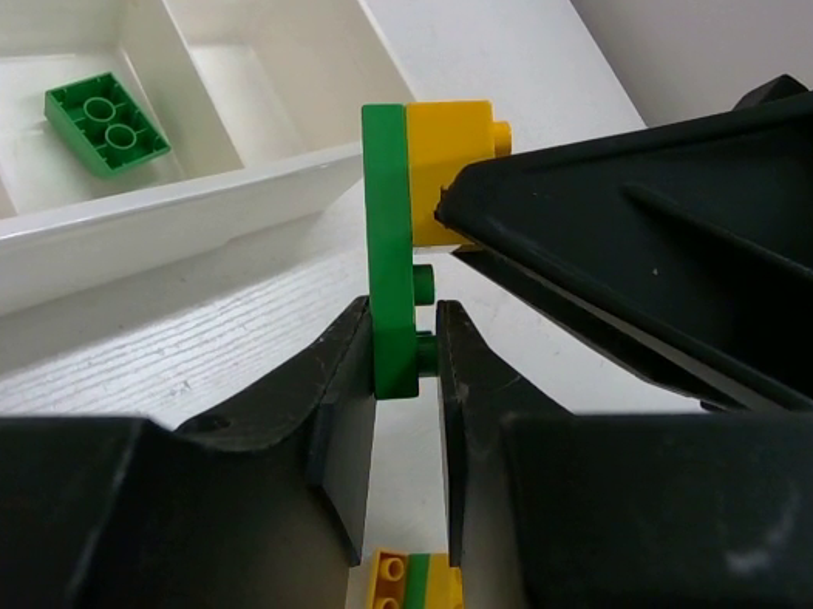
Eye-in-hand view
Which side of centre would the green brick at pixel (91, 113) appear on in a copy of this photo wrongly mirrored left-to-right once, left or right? Right
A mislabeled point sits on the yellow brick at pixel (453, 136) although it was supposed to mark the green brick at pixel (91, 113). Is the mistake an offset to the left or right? Right
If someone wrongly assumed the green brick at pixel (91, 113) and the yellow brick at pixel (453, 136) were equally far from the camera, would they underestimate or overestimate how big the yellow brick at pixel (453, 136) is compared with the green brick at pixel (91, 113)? Overestimate
